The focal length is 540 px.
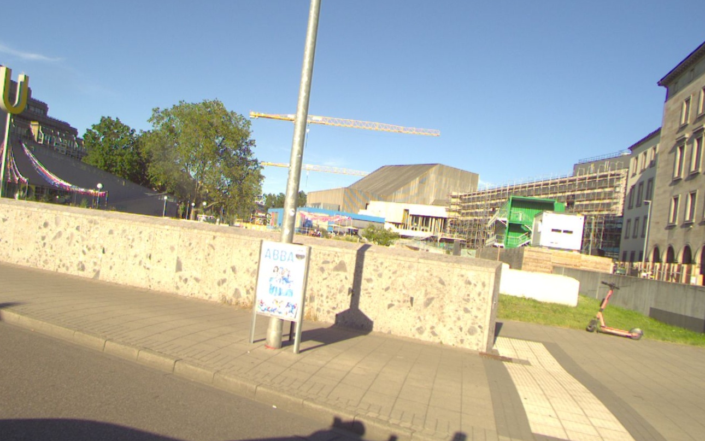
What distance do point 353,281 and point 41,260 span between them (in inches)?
269

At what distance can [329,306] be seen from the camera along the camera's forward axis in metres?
9.71

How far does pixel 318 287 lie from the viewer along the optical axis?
9795mm

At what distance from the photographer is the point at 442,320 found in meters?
9.33

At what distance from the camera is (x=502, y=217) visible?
245 feet

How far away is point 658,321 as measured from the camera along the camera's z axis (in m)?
19.1

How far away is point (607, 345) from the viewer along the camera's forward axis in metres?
11.8

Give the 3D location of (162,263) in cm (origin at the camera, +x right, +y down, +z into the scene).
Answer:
(-380, 83, 1040)

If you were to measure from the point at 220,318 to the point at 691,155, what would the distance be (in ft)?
163

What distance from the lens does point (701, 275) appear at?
4367 cm

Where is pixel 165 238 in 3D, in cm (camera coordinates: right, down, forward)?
(-375, 35, 1044)

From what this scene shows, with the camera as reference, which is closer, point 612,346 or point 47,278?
point 47,278

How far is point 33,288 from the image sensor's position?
8284 mm

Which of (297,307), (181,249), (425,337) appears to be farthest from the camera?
(181,249)

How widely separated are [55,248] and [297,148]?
727cm

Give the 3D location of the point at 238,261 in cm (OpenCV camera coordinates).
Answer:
(-218, 75, 1009)

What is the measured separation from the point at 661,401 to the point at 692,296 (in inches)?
465

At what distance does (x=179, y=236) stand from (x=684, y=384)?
8691 millimetres

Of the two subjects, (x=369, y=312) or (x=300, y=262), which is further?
(x=369, y=312)

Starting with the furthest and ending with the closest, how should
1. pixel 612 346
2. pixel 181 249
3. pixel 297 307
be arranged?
1. pixel 612 346
2. pixel 181 249
3. pixel 297 307

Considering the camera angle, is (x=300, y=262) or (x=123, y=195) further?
(x=123, y=195)

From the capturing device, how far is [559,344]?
36.1ft

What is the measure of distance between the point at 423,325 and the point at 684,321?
11.8 metres
